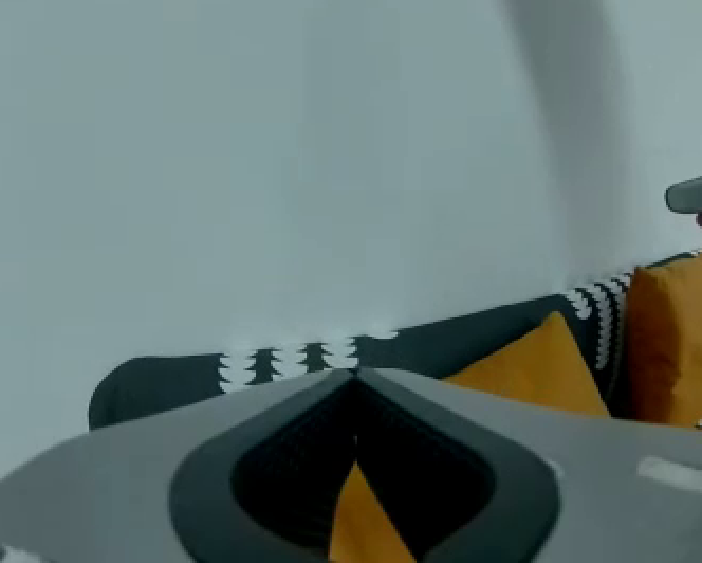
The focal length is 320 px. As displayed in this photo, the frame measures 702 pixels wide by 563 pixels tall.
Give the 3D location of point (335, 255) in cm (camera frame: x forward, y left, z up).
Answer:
(41.3, 2.1, 3.4)

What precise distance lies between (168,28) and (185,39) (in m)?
0.023

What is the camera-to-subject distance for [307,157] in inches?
13.79

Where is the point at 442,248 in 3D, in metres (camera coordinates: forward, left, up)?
(0.452, -0.134, 0.046)

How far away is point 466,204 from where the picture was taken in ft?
1.412

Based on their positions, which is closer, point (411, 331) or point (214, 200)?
point (214, 200)

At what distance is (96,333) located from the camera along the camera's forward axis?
0.377 meters

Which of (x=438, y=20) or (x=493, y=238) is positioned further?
(x=493, y=238)

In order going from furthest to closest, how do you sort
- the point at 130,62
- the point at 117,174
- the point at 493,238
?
the point at 493,238, the point at 117,174, the point at 130,62

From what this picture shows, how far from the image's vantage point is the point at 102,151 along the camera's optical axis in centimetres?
28.8

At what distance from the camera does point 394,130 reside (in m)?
0.360

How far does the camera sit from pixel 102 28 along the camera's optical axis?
0.746ft

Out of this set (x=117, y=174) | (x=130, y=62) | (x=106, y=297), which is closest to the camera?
(x=130, y=62)

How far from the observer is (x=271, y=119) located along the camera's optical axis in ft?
1.056

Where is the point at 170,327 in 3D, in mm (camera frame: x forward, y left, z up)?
(399, 238, -66)

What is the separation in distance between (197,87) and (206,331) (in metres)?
0.303

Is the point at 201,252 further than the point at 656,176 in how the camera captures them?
No

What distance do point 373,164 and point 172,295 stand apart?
0.994 feet

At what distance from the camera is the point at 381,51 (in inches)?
12.32

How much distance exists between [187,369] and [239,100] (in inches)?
13.27

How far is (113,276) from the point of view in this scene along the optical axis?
352 mm

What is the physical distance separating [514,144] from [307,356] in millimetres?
424

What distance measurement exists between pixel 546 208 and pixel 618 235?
0.270 metres
